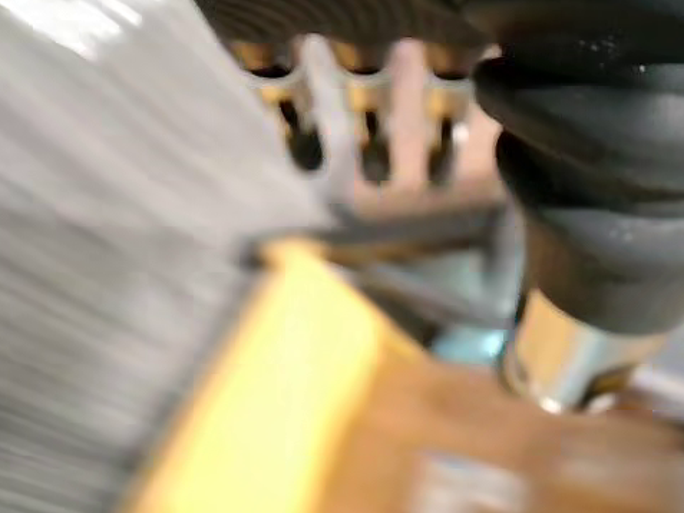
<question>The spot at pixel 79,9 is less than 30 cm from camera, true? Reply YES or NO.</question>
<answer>NO</answer>
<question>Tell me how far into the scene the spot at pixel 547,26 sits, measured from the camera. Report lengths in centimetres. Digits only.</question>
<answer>5</answer>
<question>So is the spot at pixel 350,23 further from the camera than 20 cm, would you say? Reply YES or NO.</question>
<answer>NO</answer>
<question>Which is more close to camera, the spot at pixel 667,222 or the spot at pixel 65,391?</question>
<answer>spot at pixel 667,222</answer>
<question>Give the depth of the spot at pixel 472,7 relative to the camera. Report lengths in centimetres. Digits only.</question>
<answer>6</answer>
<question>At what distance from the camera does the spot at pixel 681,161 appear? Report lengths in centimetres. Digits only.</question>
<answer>7</answer>
